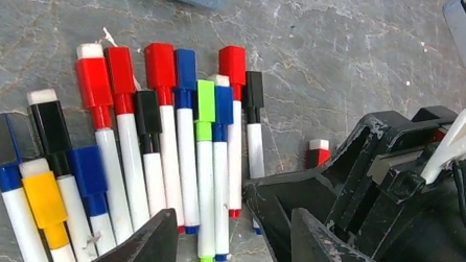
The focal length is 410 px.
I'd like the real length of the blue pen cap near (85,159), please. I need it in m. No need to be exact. 0.03 m.
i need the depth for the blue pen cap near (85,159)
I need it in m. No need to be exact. 0.19 m.
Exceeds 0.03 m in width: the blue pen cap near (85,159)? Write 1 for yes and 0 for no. 0
